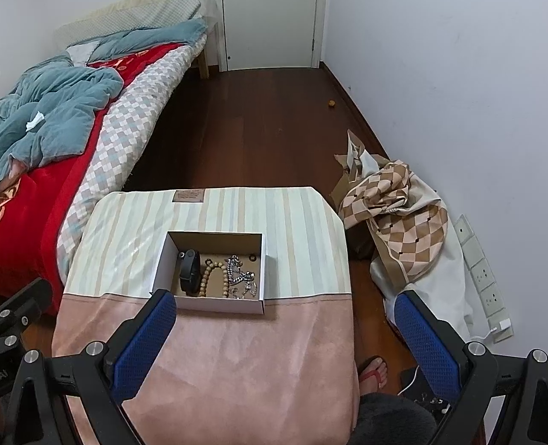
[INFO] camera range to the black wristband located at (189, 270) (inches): 16.8
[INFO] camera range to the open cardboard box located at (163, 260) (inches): 17.0
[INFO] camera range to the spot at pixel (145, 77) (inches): 40.0
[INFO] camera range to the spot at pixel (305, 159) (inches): 54.1
